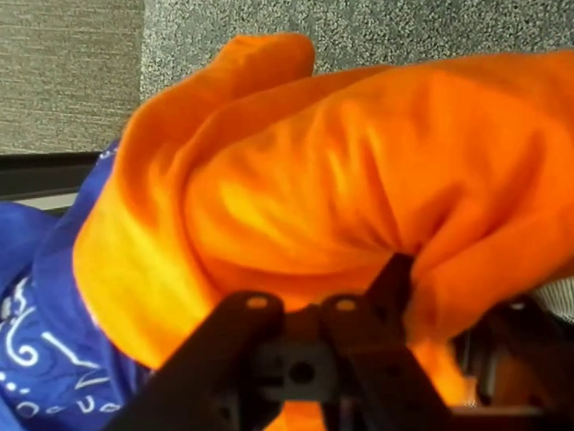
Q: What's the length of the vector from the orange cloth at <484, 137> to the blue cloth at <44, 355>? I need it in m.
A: 0.147m
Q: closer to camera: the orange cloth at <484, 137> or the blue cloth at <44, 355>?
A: The orange cloth
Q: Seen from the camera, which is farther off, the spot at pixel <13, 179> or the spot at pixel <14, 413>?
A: The spot at pixel <13, 179>
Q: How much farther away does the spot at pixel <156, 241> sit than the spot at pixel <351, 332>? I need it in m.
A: 0.039m
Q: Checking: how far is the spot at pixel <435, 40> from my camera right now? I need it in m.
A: 0.922m
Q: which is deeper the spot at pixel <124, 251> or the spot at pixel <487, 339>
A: The spot at pixel <124, 251>
